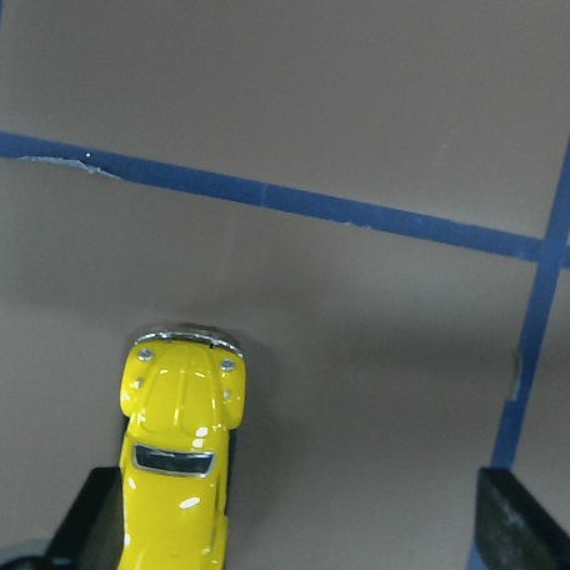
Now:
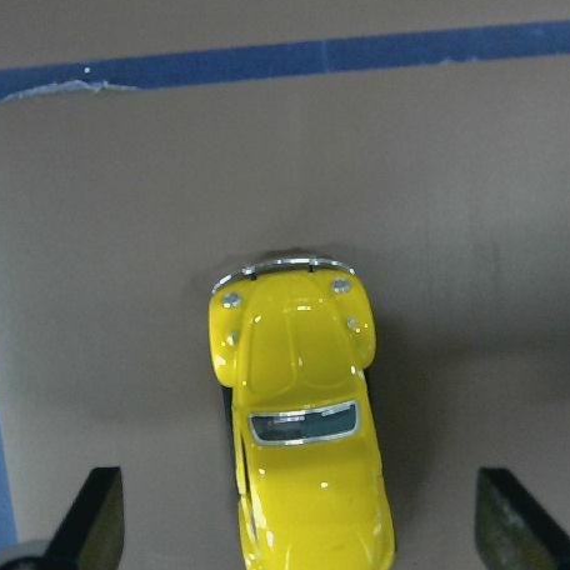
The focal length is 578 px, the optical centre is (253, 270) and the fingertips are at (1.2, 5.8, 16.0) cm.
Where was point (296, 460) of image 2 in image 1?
[159, 486]
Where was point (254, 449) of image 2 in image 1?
[132, 470]
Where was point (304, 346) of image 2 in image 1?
[188, 403]
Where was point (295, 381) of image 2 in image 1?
[175, 427]
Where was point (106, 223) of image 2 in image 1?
[71, 269]
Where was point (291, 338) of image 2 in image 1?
[181, 394]
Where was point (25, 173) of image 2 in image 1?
[21, 215]
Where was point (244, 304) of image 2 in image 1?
[153, 360]
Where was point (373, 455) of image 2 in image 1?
[218, 495]
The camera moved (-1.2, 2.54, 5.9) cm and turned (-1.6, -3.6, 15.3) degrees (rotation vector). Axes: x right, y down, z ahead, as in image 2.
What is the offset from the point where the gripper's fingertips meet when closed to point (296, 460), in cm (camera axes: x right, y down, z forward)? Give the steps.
In image 1: (159, 486)
Lens distortion: small
Corrected for the turn = (159, 486) rotated by (1.6, 3.6, -15.3) degrees = (253, 479)
Parallax in x = 253 − 296 = -43 px
Pixels from centre = 253 − 253 = 0 px
Depth = (focal length × move right − pixels from centre × move ahead) / parallax = (578 × (-1.2) − 0 × 5.9) / (-43) = (-693.6 − 0) / (-43) = -693.6 / (-43) = 16.1 cm
Right of the camera = (x − centre x) × depth / focal length = (296 − 253) × 16.1 / 578 = 1.2 cm
Down from the camera = (y − centre y) × depth / focal length = (460 − 270) × 16.1 / 578 = 5.3 cm
Offset = (right, down, depth) − fingertips = (1.2, 5.3, 16.1) − (1.2, 5.8, 16.0) = (0.0, -0.5, 0.1) cm
Between the fingers? yes
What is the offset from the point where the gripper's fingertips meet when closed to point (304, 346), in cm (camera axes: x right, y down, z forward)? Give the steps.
In image 1: (188, 403)
Lens distortion: small
Corrected for the turn = (188, 403) rotated by (1.6, 3.6, -15.3) degrees = (259, 393)
Parallax in y = 393 − 346 = 47 px
Pixels from centre = 393 − 270 = 123 px
Depth = (focal length × move down − pixels from centre × move ahead) / parallax = (578 × 2.54 − 123 × 5.9) / 47 = (1468.12 − 725.7) / 47 = 742.42 / 47 = 15.8 cm
Right of the camera = (x − centre x) × depth / focal length = (304 − 253) × 15.8 / 578 = 1.4 cm
Down from the camera = (y − centre y) × depth / focal length = (346 − 270) × 15.8 / 578 = 2.1 cm
Offset = (right, down, depth) − fingertips = (1.4, 2.1, 15.8) − (1.2, 5.8, 16.0) = (0.2, -3.7, -0.2) cm
Between the fingers? no
